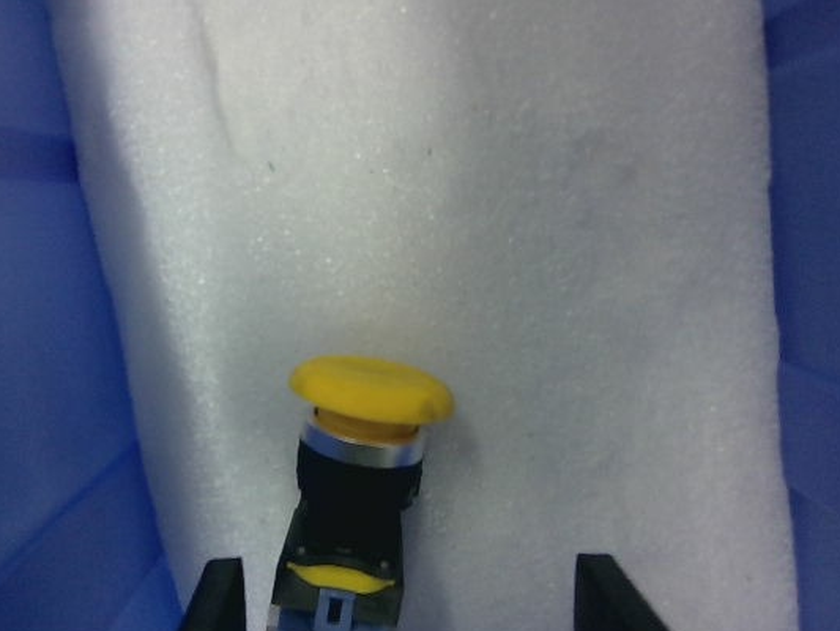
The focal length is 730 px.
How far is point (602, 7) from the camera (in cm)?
17.5
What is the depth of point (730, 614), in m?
0.195
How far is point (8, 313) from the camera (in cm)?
15.2
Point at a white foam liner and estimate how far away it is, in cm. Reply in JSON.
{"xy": [550, 262], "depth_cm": 18.4}
